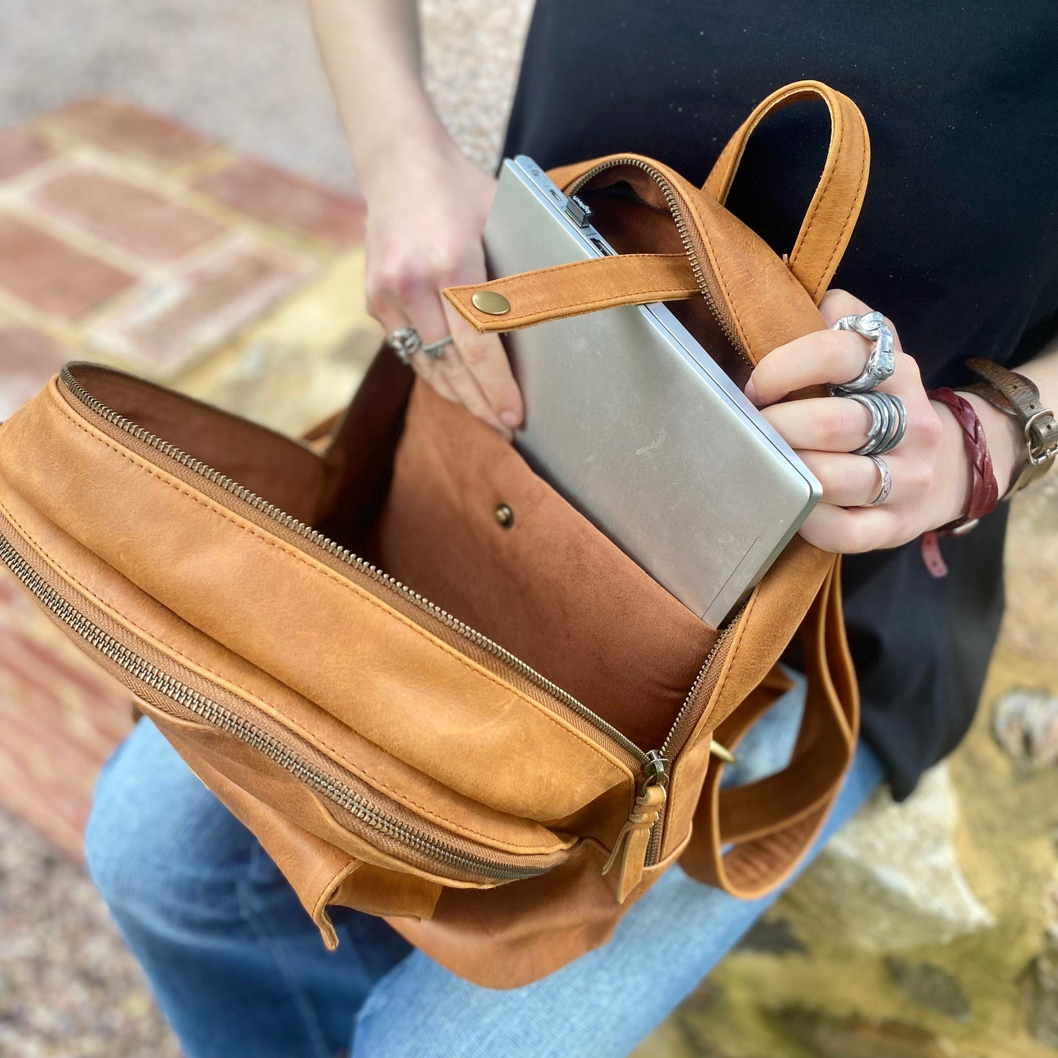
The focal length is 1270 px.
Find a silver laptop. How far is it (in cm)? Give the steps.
Location: (643, 420)
Edges: (497, 188), (751, 585)
Size in pixels = √((751 - 497)² + (585 - 188)²) = 471 px
Physical size ≈ 15.5 cm
Depth = focal length · physical size / size in pixels = 1270 · 15.5 / 471 = 41.8 cm
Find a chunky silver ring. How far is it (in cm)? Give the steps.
Location: (875, 356)
Edges: (861, 392), (875, 312)
Size in pixels = √((875 - 861)² + (392 - 312)²) = 81 px
Physical size ≈ 2.5 cm
Depth = focal length · physical size / size in pixels = 1270 · 2.5 / 81 = 39.2 cm
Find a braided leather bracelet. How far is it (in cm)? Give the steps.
Location: (981, 480)
Edges: (943, 575), (972, 406)
Size in pixels = √((972 - 943)² + (575 - 406)²) = 171 px
Physical size ≈ 6.0 cm
Depth = focal length · physical size / size in pixels = 1270 · 6.0 / 171 = 44.6 cm
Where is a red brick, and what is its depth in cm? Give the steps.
Location: (201, 306)
Edges: (108, 351), (304, 257)
Size in pixels = √((304 - 108)² + (351 - 257)²) = 217 px
Physical size ≈ 17.0 cm
Depth = focal length · physical size / size in pixels = 1270 · 17.0 / 217 = 99.5 cm
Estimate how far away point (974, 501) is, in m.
0.444
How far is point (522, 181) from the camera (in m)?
0.435
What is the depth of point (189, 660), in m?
0.397
